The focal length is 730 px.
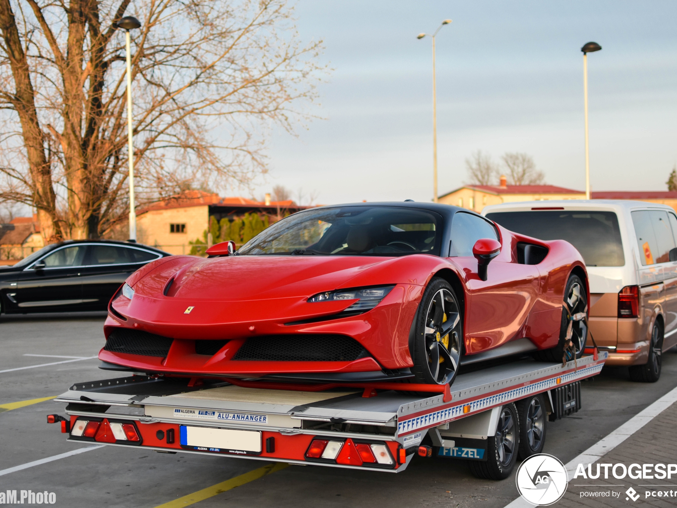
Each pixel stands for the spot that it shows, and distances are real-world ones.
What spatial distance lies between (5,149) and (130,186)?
3435mm

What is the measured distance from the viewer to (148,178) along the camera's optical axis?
2162cm

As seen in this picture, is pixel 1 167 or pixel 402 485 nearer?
pixel 402 485

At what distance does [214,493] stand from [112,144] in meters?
18.5

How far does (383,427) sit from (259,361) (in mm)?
753

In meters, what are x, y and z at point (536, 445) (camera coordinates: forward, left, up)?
(5.28, -1.42, -1.38)

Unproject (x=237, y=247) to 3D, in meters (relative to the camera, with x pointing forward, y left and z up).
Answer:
(6.03, 0.84, 0.06)

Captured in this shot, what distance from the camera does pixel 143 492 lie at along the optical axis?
440 centimetres

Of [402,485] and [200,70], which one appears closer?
[402,485]

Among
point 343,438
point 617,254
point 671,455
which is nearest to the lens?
point 343,438

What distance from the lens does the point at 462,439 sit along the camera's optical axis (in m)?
4.41

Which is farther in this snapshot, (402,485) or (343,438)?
(402,485)

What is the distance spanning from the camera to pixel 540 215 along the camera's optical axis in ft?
26.8

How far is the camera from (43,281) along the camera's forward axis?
45.0 ft

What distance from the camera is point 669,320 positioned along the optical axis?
8.65m

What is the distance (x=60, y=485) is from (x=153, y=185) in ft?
58.8

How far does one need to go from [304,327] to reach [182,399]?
79 centimetres

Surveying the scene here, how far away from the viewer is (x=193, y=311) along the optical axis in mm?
3920

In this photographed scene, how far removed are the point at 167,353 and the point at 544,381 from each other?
2.73 metres

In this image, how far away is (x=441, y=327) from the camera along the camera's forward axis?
432 cm

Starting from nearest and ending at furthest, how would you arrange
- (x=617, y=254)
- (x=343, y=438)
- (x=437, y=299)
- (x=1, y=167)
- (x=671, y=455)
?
(x=343, y=438) < (x=437, y=299) < (x=671, y=455) < (x=617, y=254) < (x=1, y=167)

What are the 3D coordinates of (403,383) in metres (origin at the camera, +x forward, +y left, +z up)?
(3.97, -0.35, -0.70)

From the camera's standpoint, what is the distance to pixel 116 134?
21.4 meters
